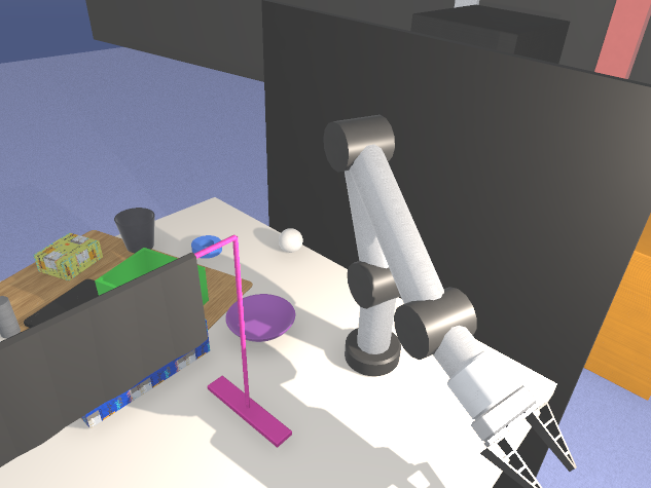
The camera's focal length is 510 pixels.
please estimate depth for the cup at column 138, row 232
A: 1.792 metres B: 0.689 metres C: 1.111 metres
C
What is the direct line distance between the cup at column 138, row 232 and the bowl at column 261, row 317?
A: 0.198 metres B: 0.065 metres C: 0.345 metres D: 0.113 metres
C
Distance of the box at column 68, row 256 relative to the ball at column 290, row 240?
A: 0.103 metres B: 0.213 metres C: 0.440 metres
C
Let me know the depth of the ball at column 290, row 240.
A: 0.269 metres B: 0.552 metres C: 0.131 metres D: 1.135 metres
D
